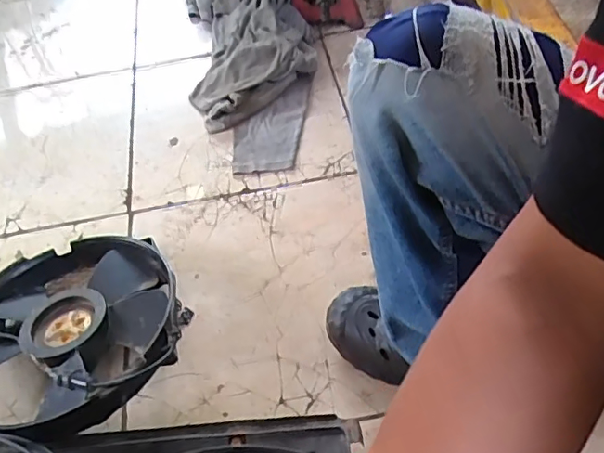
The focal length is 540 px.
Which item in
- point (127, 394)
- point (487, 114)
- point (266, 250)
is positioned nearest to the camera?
point (487, 114)

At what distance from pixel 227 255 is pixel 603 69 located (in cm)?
64.0

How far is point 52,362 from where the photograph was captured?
0.634 m

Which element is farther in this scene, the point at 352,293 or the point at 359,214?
the point at 359,214

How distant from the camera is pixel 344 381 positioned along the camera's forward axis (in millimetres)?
687

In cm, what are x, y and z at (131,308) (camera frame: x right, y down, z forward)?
(-21.9, 10.5, 68.3)

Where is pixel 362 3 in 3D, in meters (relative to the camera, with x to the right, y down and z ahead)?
(0.120, -0.446, 1.083)

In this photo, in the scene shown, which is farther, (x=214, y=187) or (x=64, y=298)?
(x=214, y=187)

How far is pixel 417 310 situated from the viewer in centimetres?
54.7

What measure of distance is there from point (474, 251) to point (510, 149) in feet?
0.351

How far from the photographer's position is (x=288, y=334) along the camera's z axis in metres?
0.735

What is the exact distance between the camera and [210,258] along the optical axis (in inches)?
32.21

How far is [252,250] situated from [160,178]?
22.6 cm

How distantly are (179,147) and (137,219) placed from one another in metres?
0.166

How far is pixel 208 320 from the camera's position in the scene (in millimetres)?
752

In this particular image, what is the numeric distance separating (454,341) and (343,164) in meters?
0.633

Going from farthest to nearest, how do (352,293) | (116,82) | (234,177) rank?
(116,82)
(234,177)
(352,293)

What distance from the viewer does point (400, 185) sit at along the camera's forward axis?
418 millimetres

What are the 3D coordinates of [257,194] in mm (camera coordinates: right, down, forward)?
(-73, -52, 877)

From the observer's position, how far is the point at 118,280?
2.396 feet

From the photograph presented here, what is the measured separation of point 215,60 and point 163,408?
2.130 feet

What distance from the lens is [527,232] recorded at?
10.87 inches
